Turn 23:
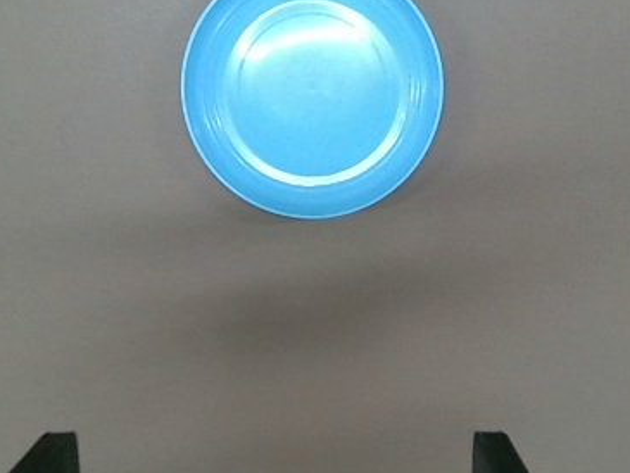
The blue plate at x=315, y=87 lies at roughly 515 millimetres from the camera.
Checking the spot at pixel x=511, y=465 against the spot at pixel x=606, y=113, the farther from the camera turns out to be the spot at pixel x=606, y=113.
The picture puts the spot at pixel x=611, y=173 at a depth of 542 millimetres.
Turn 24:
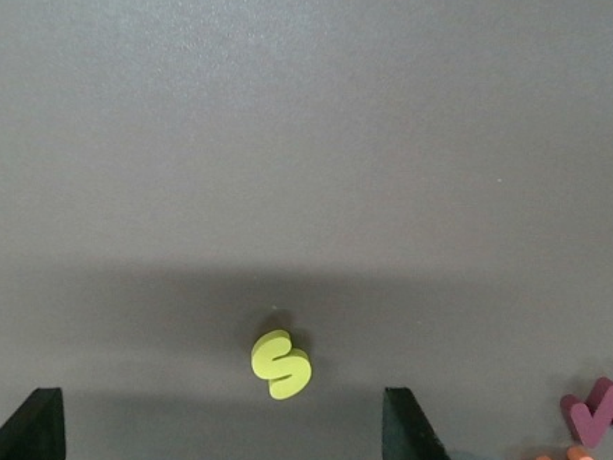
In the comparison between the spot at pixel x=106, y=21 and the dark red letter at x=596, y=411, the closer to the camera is the spot at pixel x=106, y=21.
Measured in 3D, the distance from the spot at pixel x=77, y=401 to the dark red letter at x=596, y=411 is 214 millimetres.
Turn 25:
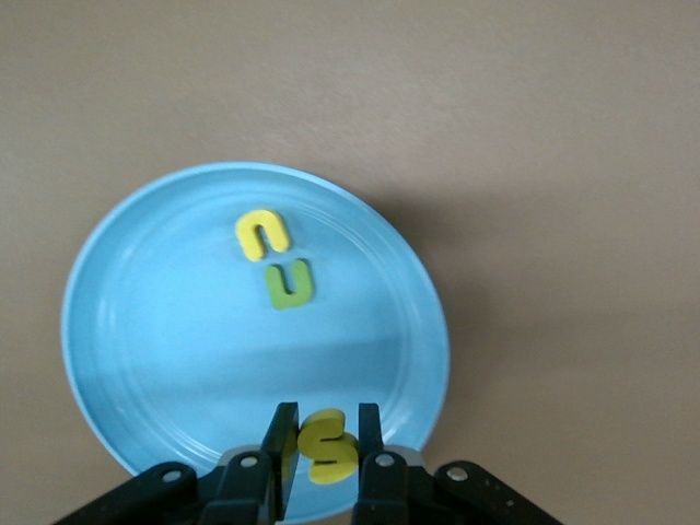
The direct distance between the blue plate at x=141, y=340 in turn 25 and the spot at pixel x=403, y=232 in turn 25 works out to 152 millimetres.
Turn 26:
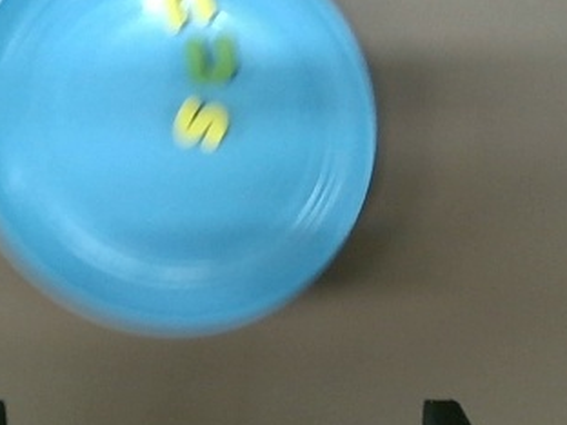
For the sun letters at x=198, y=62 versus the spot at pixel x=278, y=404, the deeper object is the spot at pixel x=278, y=404.
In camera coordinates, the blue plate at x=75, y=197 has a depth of 356 millimetres.
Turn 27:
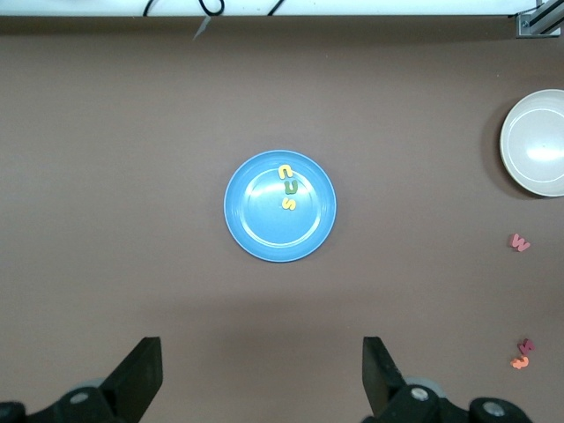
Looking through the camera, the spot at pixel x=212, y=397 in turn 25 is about 239 millimetres away.
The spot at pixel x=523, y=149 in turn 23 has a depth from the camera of 535 millimetres.
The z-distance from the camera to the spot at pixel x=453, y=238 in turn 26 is 360 millimetres.
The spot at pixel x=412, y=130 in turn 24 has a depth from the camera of 217 millimetres.
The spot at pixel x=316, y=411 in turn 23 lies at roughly 587 millimetres from the camera.
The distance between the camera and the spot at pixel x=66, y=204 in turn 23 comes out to 539 millimetres.
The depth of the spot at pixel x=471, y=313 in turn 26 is 373 millimetres.
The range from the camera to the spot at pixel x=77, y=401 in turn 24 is 216 millimetres.
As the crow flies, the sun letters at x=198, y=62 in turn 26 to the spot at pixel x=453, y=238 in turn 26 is 154 millimetres.
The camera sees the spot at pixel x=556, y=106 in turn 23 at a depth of 528 millimetres.
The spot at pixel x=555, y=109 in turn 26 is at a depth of 336 millimetres.
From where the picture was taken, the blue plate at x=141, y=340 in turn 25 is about 229 millimetres away.
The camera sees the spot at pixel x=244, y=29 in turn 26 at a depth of 326 millimetres.
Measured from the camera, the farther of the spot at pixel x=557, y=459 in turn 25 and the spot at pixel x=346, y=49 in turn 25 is the spot at pixel x=557, y=459 in turn 25.
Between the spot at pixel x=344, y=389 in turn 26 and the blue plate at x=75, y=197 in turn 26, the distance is 176 millimetres.
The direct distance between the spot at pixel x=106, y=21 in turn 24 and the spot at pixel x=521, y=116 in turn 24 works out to 167 millimetres.
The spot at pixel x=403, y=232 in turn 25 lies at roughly 220 millimetres from the camera.
